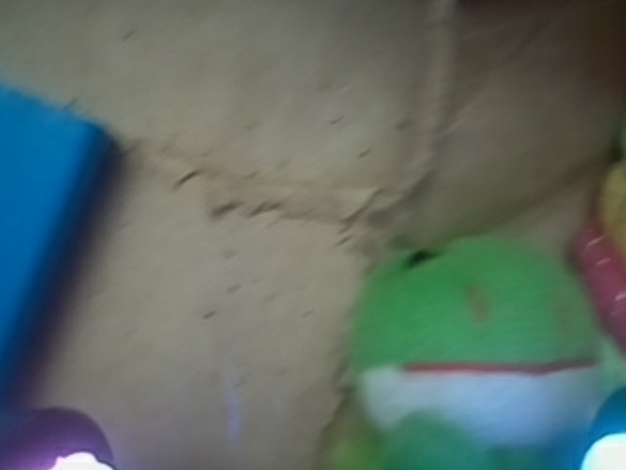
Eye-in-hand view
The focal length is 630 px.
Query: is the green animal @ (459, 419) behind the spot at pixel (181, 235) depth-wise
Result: no
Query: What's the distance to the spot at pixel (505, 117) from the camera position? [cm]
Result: 9.3cm
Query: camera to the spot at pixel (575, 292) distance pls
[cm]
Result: 8.2cm
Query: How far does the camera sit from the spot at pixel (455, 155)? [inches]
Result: 3.6in
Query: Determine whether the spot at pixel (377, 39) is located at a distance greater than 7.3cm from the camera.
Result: yes
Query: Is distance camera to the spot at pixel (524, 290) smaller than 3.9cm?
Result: no
